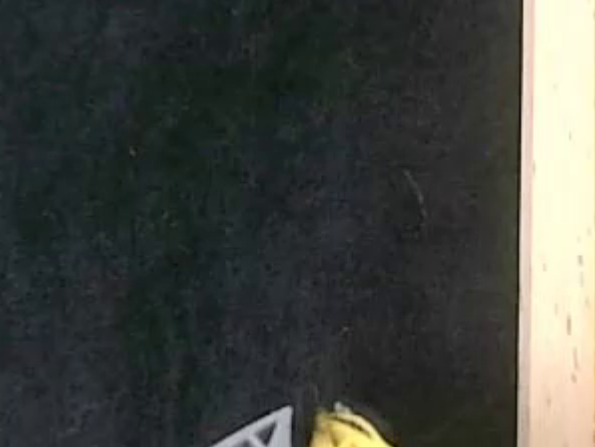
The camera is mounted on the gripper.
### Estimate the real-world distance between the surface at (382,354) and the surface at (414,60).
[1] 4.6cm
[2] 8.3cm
1

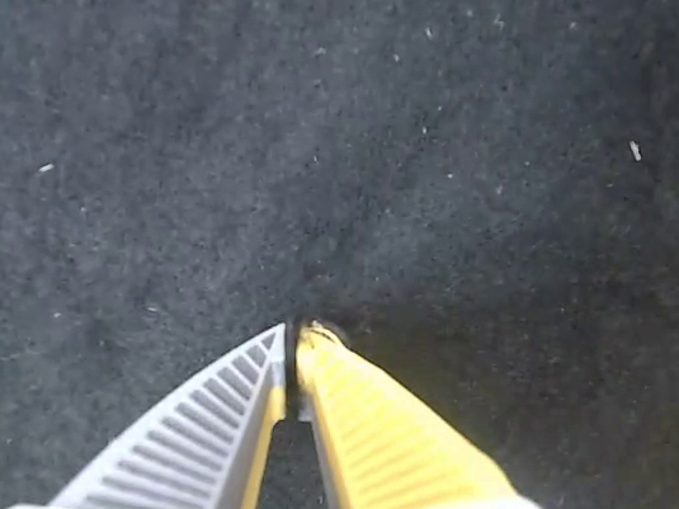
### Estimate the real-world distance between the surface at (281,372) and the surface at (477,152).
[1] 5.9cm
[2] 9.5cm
1

